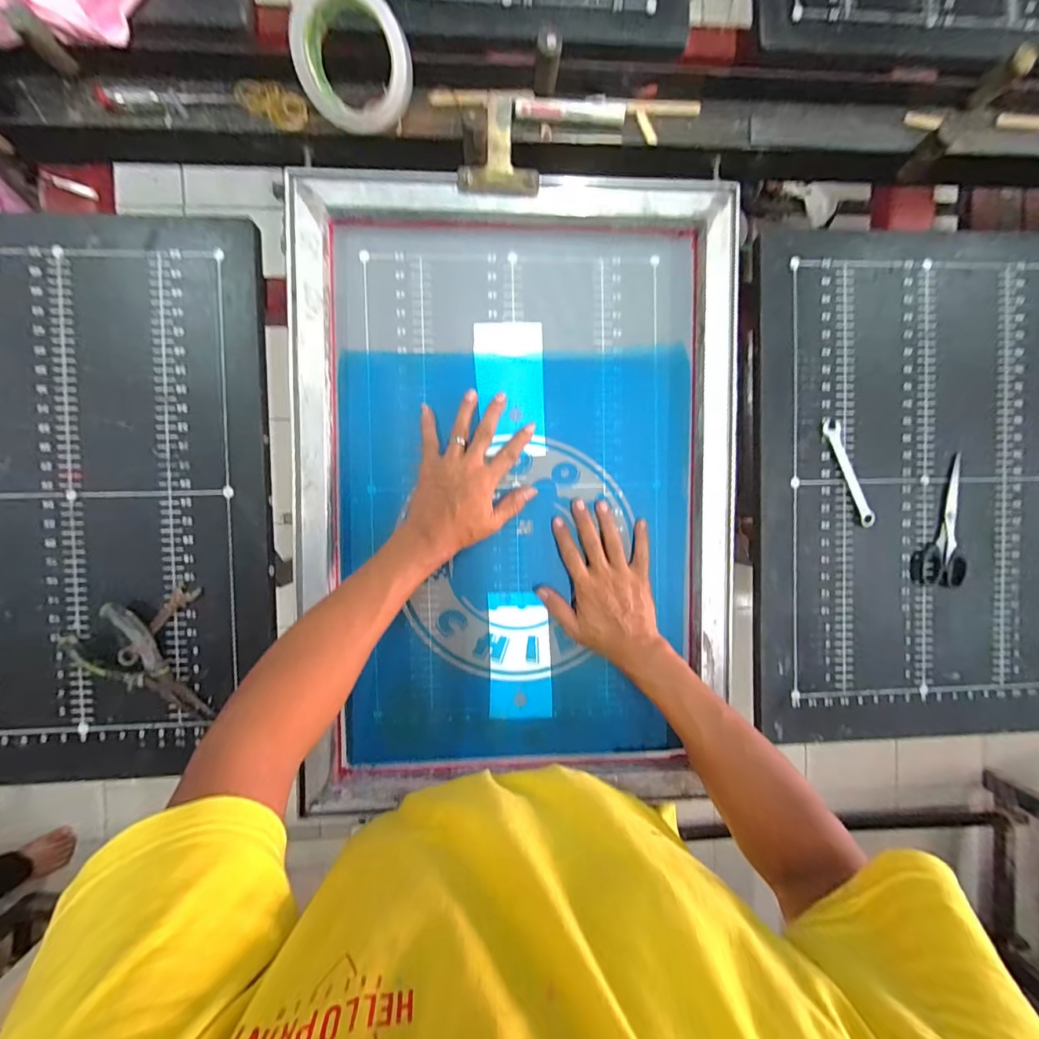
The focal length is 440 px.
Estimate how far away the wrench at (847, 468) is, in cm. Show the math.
Edge pixels: (826, 420), (868, 528)
Actual size parallel to the image plane: about 13.2 cm
Apparent size = sqrt((868 - 826)^2 + (528 - 420)^2) = 116 px
Distance = focal length * actual size / apparent size = 440 * 13.2 / 116 = 50.1 cm
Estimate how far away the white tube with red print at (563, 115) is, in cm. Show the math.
Edge pixels: (513, 110), (626, 116)
Actual size parallel to the image plane: about 12.1 cm
Apparent size = sqrt((626 - 513)^2 + (116 - 110)^2) = 113 px
Distance = focal length * actual size / apparent size = 440 * 12.1 / 113 = 47.1 cm
